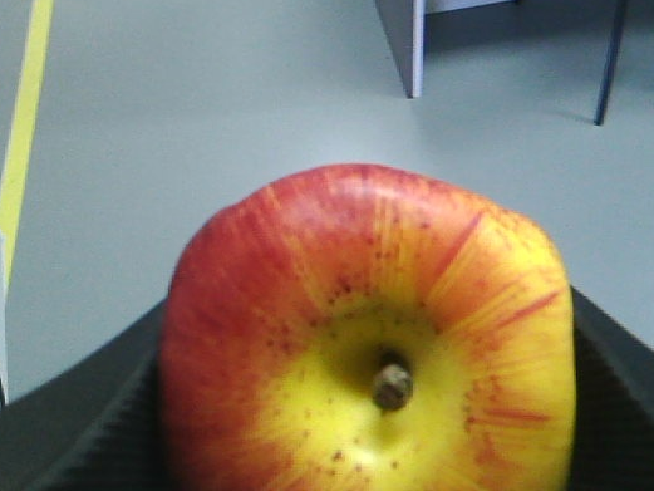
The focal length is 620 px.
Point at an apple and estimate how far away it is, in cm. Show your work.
Pixel: (367, 327)
Edge pixels: (163, 327), (571, 327)
Span in pixels = 571 − 163 = 408 px
Actual span ≈ 6.1 cm
Depth = focal length × actual span / span in pixels = 620 × 6.1 / 408 = 9.3 cm
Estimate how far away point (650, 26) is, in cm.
179.5
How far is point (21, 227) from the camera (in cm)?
145.5
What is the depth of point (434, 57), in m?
1.75
